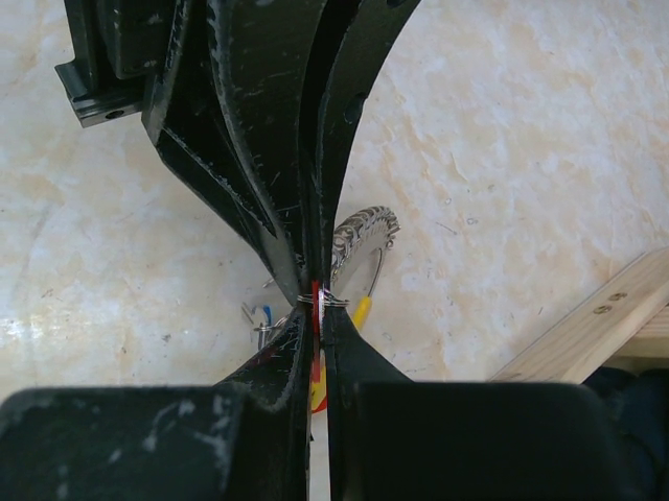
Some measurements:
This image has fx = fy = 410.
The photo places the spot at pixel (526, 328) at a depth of 314 millimeters.
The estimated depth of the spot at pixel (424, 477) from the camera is 30 millimeters.
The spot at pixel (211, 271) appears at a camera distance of 238 millimeters.
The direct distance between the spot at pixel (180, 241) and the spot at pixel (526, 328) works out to 258 millimeters.
